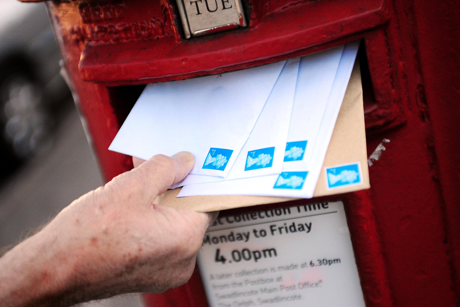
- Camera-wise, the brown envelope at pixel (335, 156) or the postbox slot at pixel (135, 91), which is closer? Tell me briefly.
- That would be the brown envelope.
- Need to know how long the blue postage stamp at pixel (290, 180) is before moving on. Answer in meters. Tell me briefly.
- Somewhere around 0.022 m.
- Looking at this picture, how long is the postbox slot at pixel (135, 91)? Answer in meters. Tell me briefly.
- 0.213 m.
